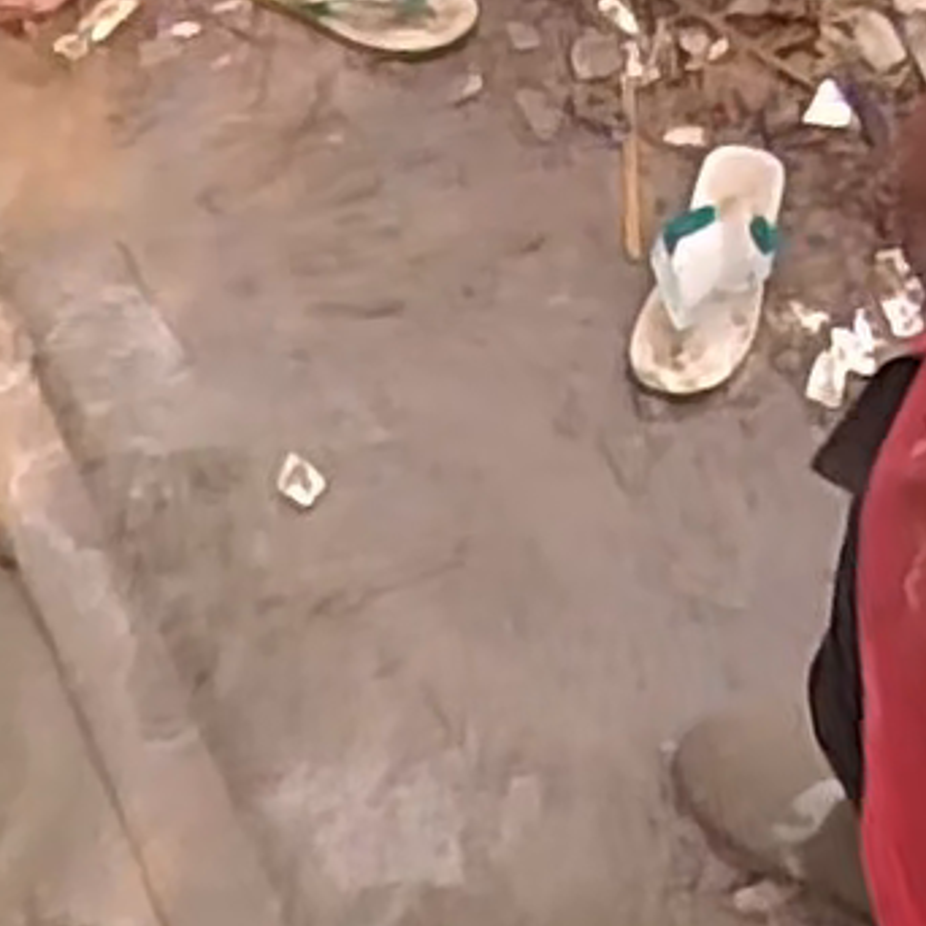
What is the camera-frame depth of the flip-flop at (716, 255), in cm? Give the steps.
Edges: (740, 144), (678, 399)
Actual size parallel to the image plane ≈ 23.9 cm
Apparent size = √((740 − 678)² + (399 − 144)²) = 262 px
Focal length ≈ 1830 px
Depth = focal length × actual size / apparent size = 1830 × 23.9 / 262 = 166.9 cm
